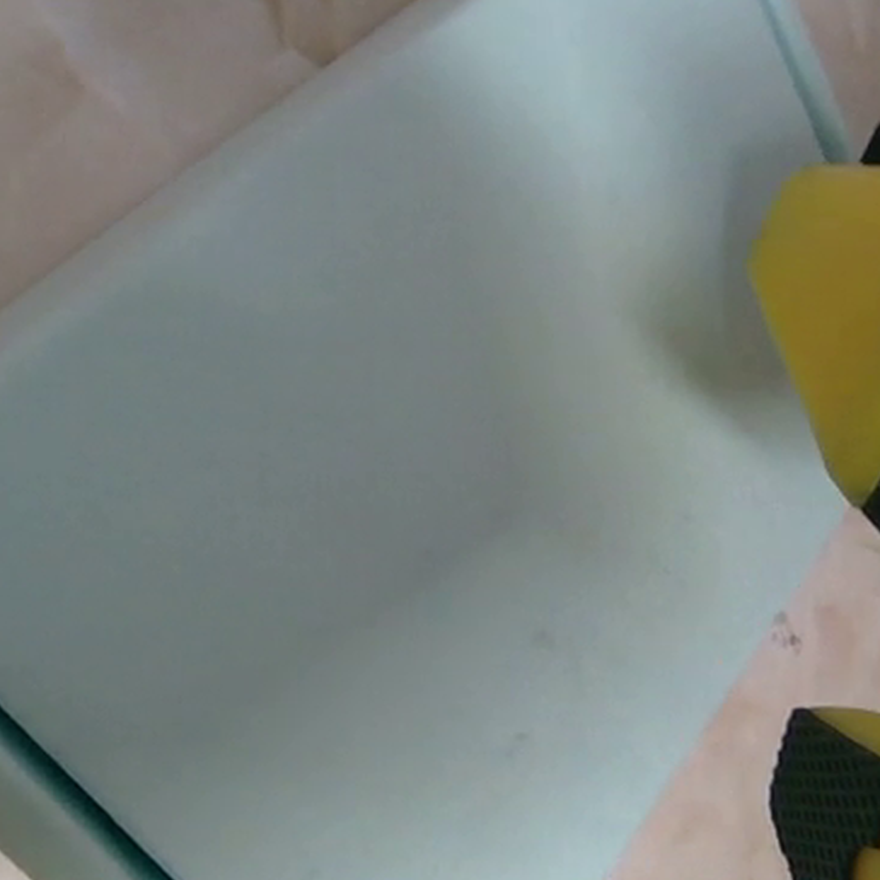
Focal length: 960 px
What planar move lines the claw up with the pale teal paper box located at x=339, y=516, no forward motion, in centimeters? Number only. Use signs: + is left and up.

-0.1, +1.6

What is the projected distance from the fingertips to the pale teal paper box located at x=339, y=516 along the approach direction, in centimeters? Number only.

1.7

